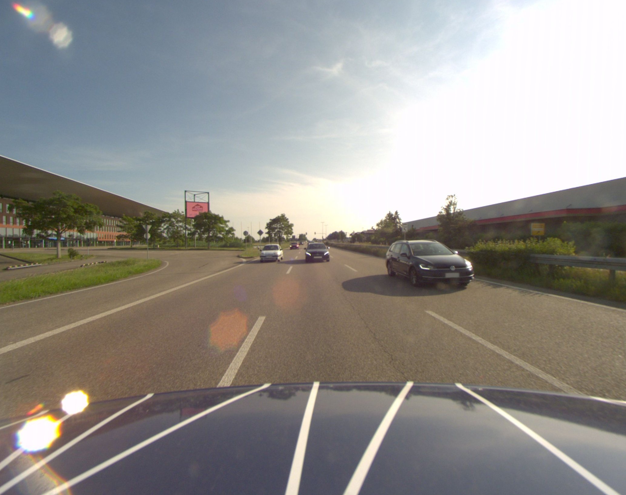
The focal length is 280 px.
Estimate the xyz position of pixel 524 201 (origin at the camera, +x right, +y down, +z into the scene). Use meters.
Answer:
(38.24, -8.29, 49.36)

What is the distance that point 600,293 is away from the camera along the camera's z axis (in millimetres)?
6624

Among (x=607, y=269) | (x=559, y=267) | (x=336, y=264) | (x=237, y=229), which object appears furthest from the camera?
(x=237, y=229)

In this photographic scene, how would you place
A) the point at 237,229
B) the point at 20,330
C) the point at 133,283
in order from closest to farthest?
the point at 20,330, the point at 133,283, the point at 237,229

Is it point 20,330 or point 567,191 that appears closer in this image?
point 20,330

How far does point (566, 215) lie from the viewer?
121ft

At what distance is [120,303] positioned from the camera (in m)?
8.43

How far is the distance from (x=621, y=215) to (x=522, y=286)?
4122cm

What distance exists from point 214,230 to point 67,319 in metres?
60.0

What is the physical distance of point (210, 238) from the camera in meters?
68.9

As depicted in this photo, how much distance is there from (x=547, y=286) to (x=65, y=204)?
4935 centimetres

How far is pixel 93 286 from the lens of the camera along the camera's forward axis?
11998 millimetres

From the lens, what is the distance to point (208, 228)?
207ft

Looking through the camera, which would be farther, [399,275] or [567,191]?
[567,191]

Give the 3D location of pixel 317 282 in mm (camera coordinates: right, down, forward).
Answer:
(153, 1419, 11310)

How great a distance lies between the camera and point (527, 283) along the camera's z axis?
8.43m

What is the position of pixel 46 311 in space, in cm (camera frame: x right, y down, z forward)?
(-745, 179, 785)

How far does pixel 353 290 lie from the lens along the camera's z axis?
931 centimetres

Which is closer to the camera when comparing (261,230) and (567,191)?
(261,230)

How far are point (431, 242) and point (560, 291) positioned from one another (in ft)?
201

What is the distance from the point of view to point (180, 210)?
80.1 m

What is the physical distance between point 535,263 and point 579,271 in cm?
141

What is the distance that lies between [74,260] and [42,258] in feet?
40.6
